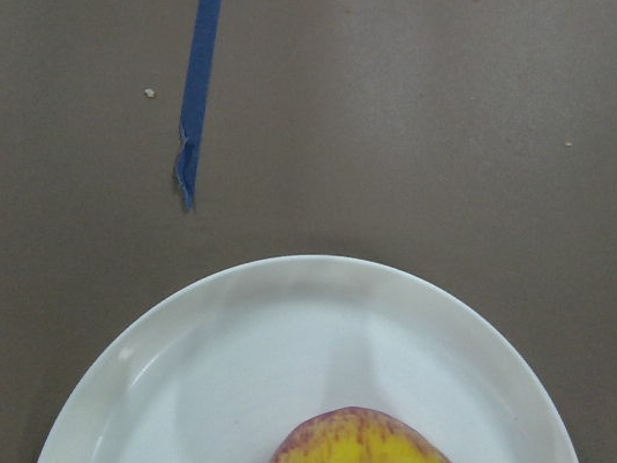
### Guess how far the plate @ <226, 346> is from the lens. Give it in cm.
19.5 cm.

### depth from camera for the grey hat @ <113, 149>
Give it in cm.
No grey hat visible.

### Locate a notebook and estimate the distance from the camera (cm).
No notebook visible.

